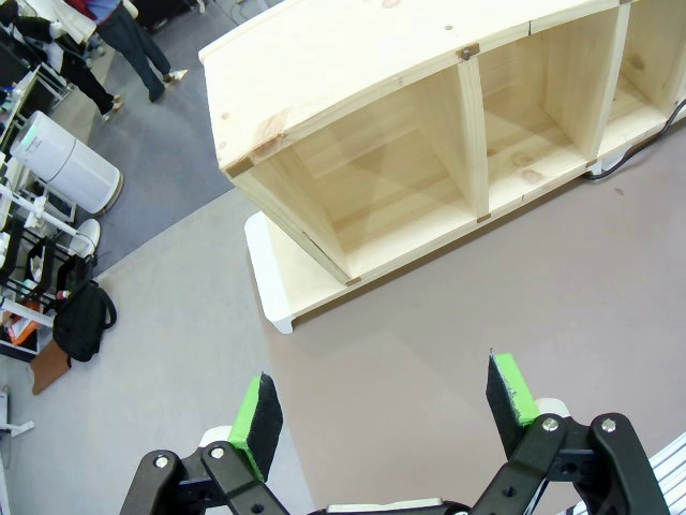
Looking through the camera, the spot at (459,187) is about 49.7 centimetres away.
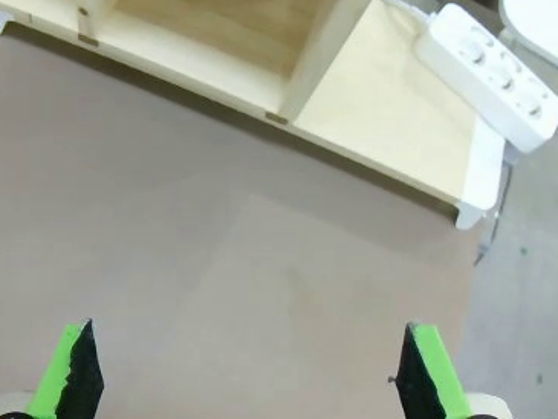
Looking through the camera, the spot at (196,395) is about 47.1 centimetres away.
